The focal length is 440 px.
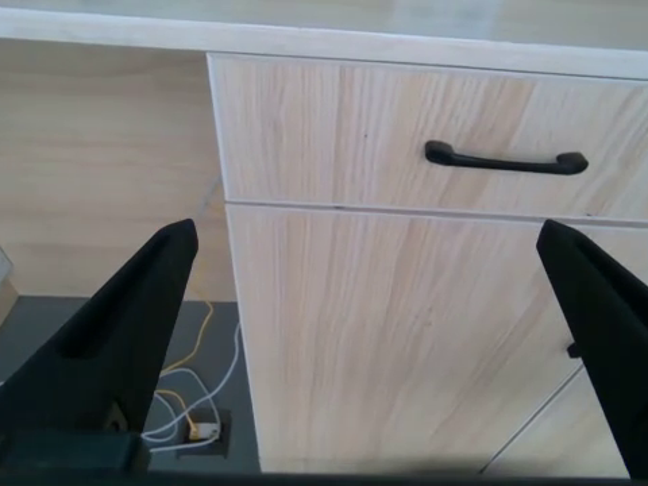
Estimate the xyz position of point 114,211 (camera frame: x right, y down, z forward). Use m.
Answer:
(-0.497, -0.074, 1.112)

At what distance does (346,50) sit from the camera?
285 mm

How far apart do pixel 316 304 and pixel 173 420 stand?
0.825 metres

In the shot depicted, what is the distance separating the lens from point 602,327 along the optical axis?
99 millimetres

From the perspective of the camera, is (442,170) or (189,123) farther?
(189,123)

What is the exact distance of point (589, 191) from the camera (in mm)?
358

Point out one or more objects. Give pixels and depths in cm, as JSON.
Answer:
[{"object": "black drawer handle", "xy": [505, 159], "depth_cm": 33.8}]

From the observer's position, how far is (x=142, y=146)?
97.8 centimetres

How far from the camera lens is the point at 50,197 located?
3.572ft

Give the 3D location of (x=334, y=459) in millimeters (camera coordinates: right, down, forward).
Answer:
(21, 396, 826)

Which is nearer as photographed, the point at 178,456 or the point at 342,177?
the point at 342,177

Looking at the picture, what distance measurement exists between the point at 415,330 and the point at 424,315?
30 mm

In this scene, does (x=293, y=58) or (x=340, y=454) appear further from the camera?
(x=340, y=454)

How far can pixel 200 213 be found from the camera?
1.101m

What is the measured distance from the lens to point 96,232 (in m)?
1.165

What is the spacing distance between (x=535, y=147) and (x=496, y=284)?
16.1 centimetres

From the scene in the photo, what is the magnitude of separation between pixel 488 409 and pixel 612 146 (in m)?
0.454

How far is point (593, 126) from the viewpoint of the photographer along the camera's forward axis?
31.7 centimetres
